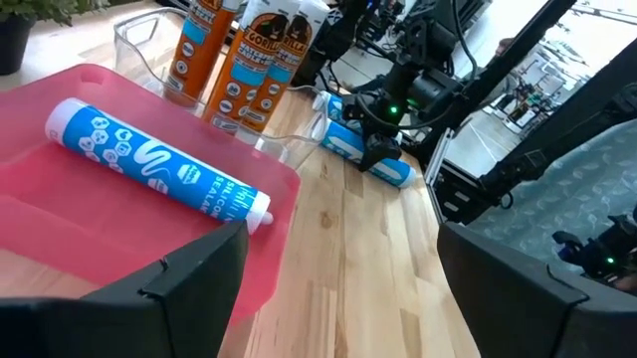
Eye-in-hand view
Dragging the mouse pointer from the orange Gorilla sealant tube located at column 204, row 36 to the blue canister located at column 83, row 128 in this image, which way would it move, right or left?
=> left
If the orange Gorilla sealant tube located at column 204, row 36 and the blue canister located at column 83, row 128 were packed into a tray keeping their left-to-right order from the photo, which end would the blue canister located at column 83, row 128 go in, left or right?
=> left
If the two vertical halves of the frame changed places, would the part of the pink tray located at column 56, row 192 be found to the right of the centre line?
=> yes
